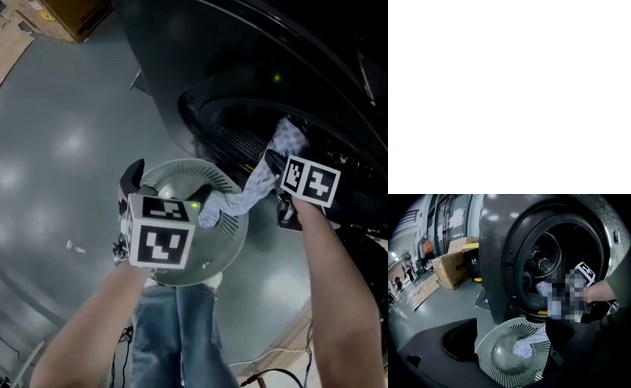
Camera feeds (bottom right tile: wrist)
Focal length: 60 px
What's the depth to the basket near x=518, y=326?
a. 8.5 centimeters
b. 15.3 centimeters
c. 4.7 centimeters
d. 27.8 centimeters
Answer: d
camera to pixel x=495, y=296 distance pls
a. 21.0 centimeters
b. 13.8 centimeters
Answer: a
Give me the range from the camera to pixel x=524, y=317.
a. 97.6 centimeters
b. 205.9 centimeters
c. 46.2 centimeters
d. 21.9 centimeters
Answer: d
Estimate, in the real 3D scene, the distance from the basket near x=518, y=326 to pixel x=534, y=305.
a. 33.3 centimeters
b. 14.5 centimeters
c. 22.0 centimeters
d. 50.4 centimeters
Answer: b
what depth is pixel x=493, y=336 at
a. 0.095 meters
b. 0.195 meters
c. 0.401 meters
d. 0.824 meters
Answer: b
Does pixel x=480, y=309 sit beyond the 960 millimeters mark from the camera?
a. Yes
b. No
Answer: b
